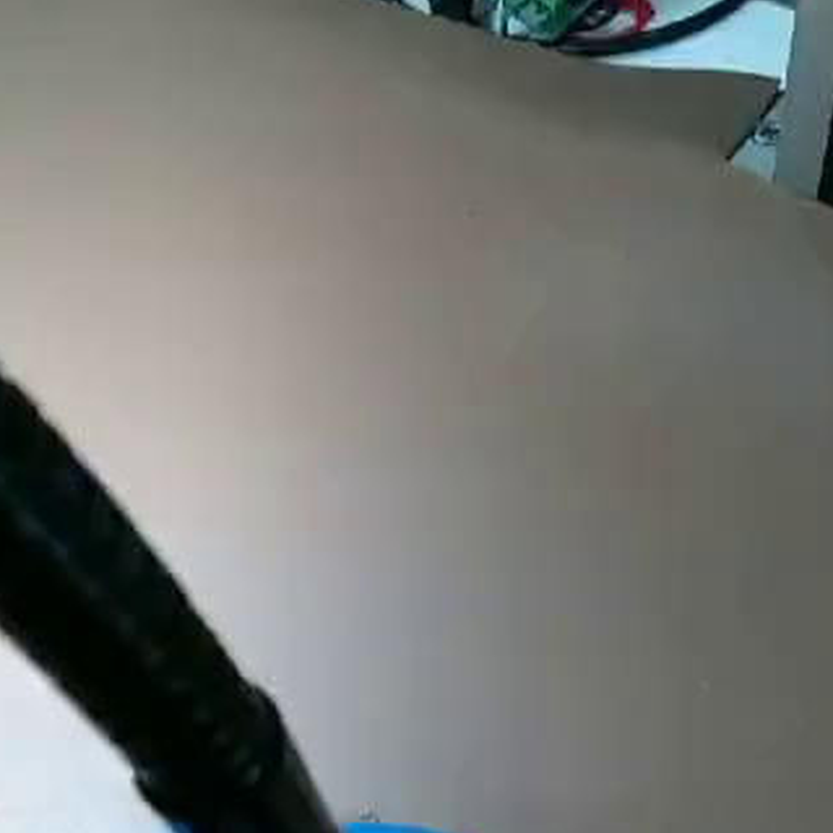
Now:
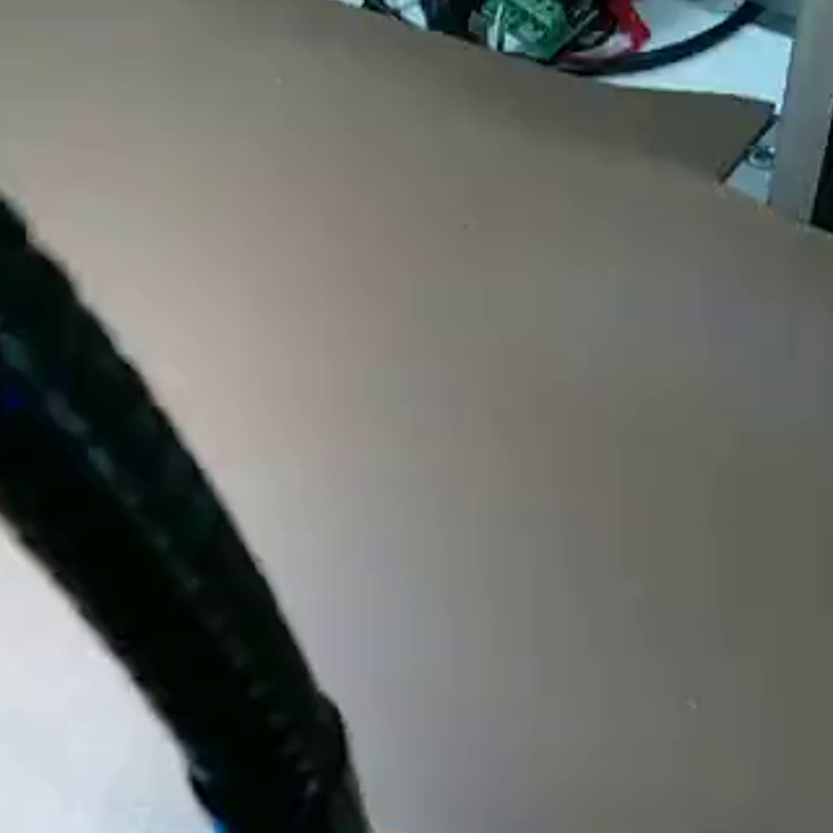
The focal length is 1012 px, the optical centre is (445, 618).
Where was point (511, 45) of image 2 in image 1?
[515, 28]
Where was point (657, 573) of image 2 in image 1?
[668, 557]
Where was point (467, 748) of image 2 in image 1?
[482, 734]
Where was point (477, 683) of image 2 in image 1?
[491, 669]
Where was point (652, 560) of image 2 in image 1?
[662, 544]
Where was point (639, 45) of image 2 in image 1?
[643, 24]
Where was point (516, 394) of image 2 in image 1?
[525, 381]
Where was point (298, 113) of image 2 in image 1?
[303, 105]
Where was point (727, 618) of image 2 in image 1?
[738, 599]
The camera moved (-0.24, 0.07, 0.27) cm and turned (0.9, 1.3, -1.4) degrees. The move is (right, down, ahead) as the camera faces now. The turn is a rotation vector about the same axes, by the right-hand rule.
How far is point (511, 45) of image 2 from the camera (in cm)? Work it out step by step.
Match in image 1: (515, 28)
Lens distortion: small
Corrected for the turn = (515, 28) rotated by (-0.9, -1.3, 1.4) degrees = (505, 52)
Disparity in y = 52 - 45 = 7 px, too small to triangulate
Depth ≈ 35.8 cm
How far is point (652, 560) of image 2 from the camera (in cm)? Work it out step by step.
Match in image 1: (662, 544)
Lens distortion: small
Corrected for the turn = (662, 544) rotated by (-0.9, -1.3, 1.4) degrees = (639, 565)
Disparity in x = 639 - 652 = -13 px
Pixels from centre = 639 - 445 = 194 px
Depth = (focal length × move right - pixels from centre × move ahead) / disparity = (1012 × (-0.24) - 194 × 0.27) / (-13) = (-242.88 - 52.38) / (-13) = -295.26 / (-13) = 22.7 cm
